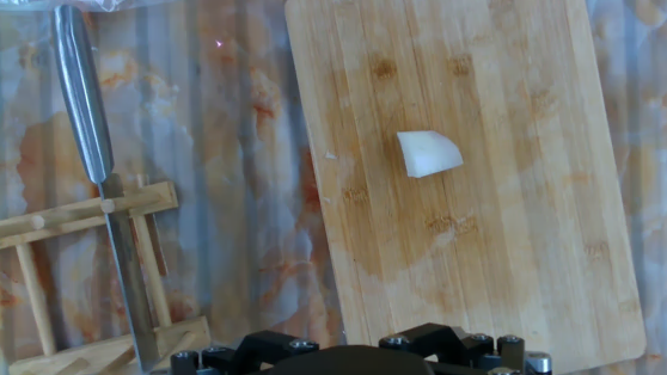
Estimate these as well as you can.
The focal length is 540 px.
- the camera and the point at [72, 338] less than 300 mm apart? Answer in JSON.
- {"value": false}
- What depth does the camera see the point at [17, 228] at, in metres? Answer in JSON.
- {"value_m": 0.390}
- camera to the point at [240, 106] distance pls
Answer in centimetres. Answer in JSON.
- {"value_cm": 43.7}
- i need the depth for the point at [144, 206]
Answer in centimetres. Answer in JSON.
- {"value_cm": 42.6}
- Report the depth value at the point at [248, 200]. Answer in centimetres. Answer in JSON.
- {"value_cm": 43.7}
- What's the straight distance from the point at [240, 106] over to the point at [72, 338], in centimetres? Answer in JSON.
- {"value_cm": 22.9}
